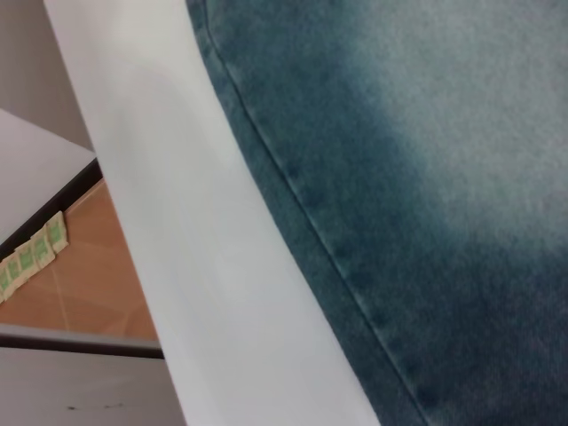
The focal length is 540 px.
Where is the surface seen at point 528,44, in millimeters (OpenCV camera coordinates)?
(99, -70, 226)

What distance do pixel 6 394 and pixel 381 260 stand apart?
0.356 meters

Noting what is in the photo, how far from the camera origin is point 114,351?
0.570 metres

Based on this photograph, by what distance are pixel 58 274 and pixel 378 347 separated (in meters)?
1.209

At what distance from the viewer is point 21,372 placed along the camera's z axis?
1.520ft

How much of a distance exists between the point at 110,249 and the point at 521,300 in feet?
3.682

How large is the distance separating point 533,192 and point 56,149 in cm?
116.5

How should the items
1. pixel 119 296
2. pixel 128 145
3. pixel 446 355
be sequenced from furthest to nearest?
pixel 119 296, pixel 128 145, pixel 446 355

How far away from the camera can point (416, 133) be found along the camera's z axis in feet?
0.788

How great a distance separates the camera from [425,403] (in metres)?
0.208

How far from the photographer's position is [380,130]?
250 mm

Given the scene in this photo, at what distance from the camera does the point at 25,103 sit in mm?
1138

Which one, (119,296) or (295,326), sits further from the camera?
(119,296)

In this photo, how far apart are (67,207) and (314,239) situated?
1222 mm

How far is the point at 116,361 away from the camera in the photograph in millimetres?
561

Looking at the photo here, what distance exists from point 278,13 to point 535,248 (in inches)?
7.15

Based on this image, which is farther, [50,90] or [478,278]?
[50,90]

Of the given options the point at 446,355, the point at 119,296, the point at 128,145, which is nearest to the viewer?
the point at 446,355

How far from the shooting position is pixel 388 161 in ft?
0.799

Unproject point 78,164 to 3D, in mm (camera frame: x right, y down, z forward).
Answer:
(-491, -115, 1256)

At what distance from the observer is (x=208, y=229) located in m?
0.286

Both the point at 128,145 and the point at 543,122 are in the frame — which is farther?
the point at 128,145

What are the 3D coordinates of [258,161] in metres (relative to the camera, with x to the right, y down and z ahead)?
(-0.016, -0.028, 0.280)
